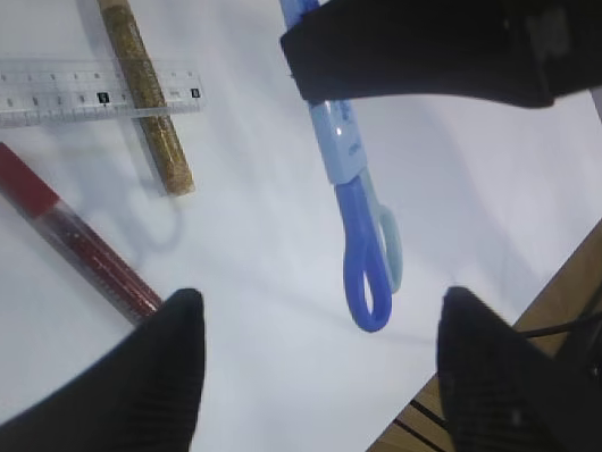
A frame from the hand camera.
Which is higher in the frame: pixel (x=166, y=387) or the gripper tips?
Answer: the gripper tips
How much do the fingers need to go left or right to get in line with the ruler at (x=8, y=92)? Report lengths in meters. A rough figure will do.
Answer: 0.13m left
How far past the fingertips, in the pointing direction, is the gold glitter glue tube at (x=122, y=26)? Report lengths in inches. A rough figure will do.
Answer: 7in
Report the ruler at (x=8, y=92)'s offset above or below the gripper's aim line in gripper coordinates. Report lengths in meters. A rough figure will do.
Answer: 0.02m up
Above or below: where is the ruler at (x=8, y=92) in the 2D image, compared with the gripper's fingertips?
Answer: above
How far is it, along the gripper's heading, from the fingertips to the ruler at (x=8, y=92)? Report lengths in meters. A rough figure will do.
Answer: 0.13m
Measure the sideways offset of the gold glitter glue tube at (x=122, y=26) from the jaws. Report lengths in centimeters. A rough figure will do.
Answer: 10cm left
